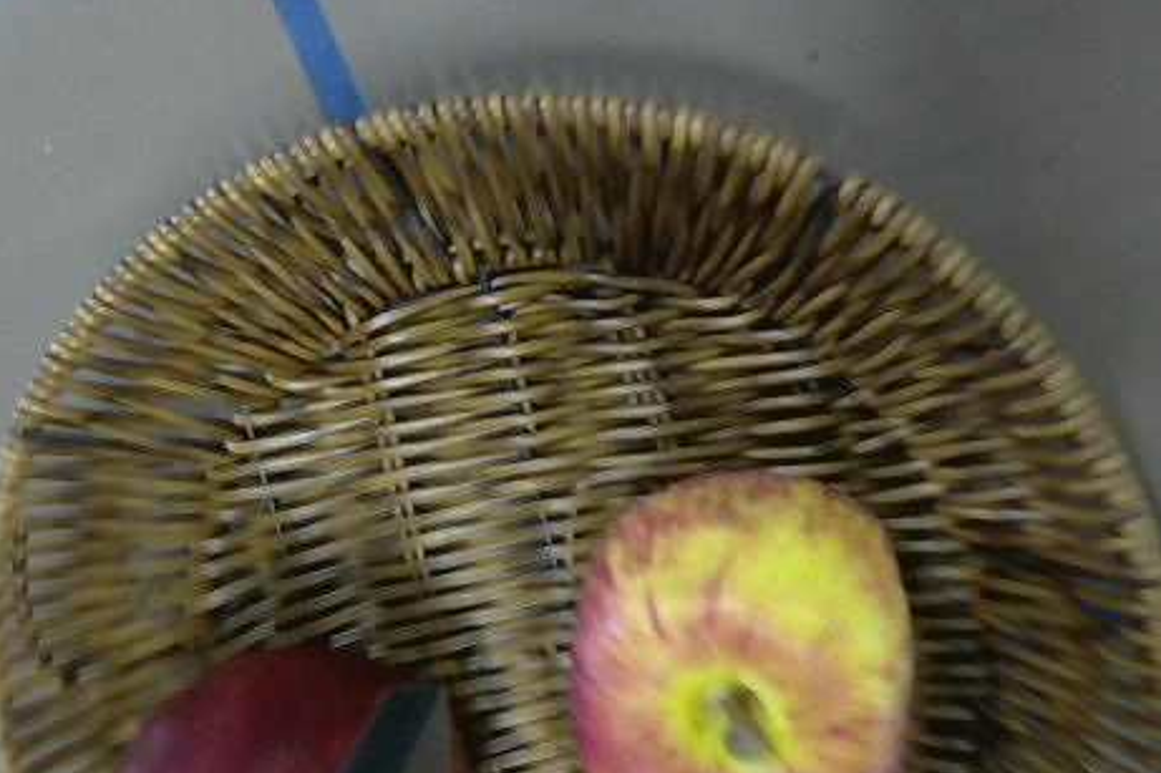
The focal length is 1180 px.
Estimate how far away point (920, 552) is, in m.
0.260
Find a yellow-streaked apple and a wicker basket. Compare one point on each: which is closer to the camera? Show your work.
Yellow-streaked apple: pixel (741, 671), depth ≈ 21.0 cm
Wicker basket: pixel (253, 363), depth ≈ 26.8 cm
Depths: 21.0 < 26.8
Closer to the camera: yellow-streaked apple
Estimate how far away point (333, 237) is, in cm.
25.2
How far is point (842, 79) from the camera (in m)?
0.248
